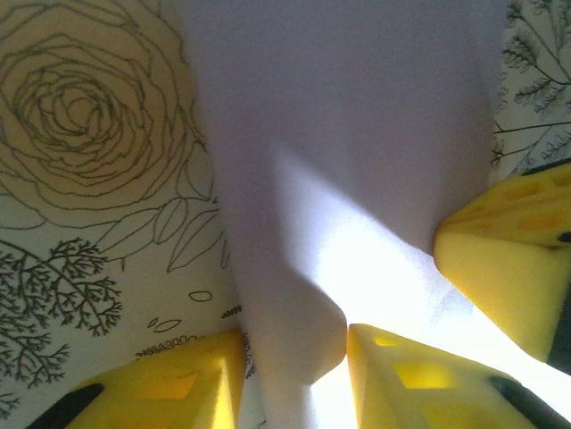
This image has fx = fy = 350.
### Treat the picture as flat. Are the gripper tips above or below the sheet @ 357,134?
below

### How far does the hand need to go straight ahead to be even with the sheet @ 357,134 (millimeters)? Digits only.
17

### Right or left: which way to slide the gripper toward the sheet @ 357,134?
right

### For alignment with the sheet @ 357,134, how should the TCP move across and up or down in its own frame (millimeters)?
15 right, then 52 up

